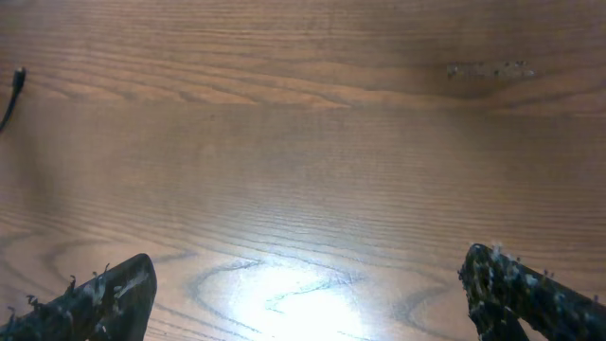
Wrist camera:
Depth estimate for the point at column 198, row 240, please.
Its depth is about 36.2 cm.
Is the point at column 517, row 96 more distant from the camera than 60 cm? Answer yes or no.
No
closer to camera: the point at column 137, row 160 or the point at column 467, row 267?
Should be the point at column 467, row 267.
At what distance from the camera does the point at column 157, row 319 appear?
The depth is 36.6 cm.
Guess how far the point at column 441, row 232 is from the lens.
Somewhere near 31.3 cm.
